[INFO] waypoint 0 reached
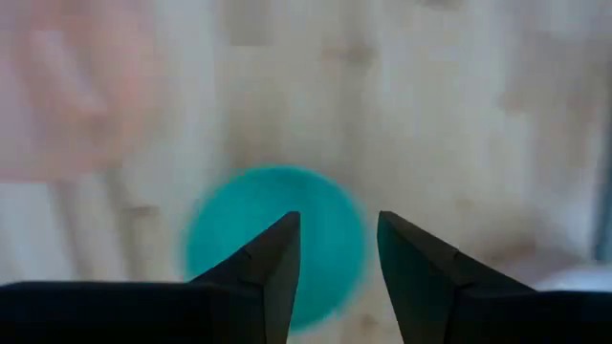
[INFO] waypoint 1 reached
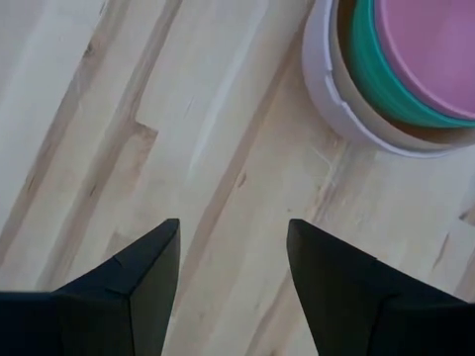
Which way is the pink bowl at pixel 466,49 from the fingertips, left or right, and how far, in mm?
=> 175 millimetres to the right
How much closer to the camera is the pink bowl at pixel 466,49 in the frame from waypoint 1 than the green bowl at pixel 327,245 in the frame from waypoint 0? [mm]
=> 81 millimetres
